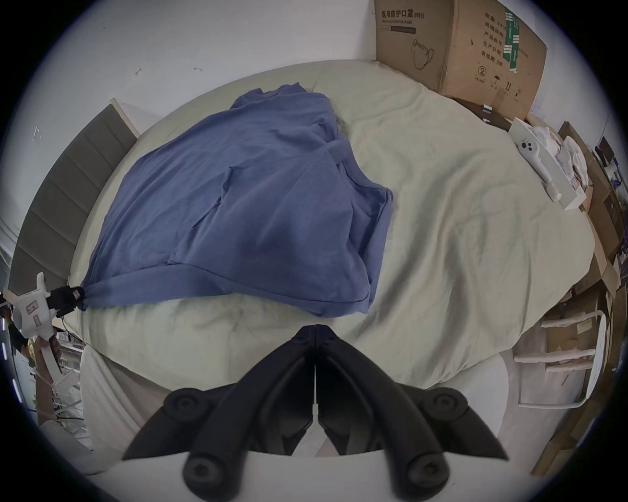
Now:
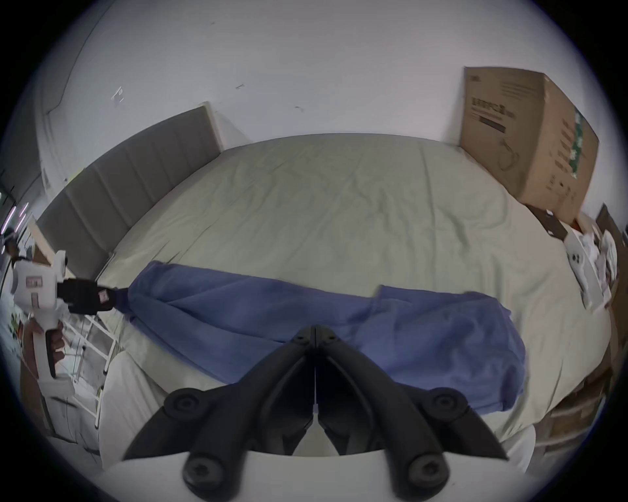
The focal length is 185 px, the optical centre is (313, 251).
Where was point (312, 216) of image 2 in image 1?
[184, 162]
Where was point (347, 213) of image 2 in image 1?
[213, 146]
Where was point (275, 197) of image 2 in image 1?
[163, 159]
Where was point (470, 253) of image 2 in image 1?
[345, 139]
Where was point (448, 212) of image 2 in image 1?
[327, 110]
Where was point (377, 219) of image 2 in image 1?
[239, 140]
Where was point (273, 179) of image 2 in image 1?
[166, 144]
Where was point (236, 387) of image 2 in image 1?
on the gripper
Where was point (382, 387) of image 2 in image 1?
on the gripper
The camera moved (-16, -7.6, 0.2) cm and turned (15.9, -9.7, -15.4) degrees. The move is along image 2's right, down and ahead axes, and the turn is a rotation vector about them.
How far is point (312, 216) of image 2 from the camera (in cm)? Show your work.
In image 1: (184, 162)
Lens distortion: too large to triangulate
Depth ≈ 37.4 cm
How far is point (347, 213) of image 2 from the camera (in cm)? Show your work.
In image 1: (213, 146)
Lens distortion: too large to triangulate
Depth ≈ 36.9 cm
